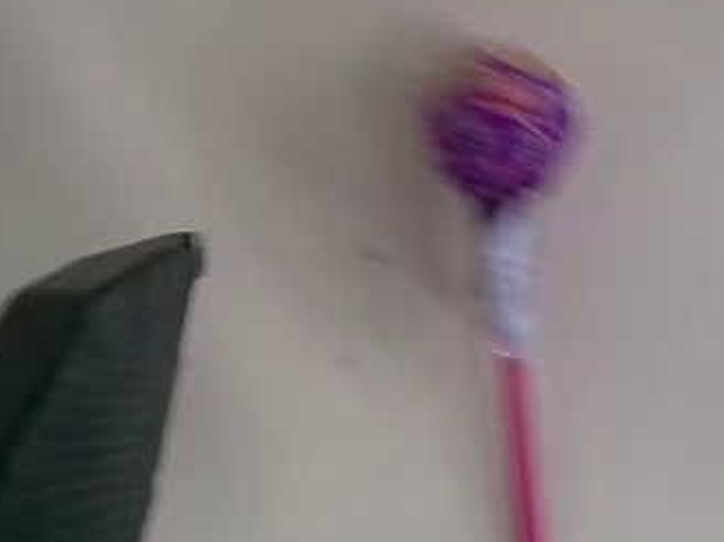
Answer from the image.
further back: the purple lollipop seen at 506,130 or the surface at 477,497	The surface at 477,497
distance from camera to the surface at 75,331	7.4 centimetres
estimated 3D distance, the purple lollipop seen at 506,130 to the surface at 5,436	8.2 centimetres
the surface at 167,337 compared to the surface at 14,383, nearer	The surface at 14,383
camera-nearest of the surface at 453,359 and the surface at 5,436	The surface at 5,436
the surface at 167,337 → the surface at 14,383 length	2.8 centimetres
distance from camera to the surface at 123,346	8.3 centimetres
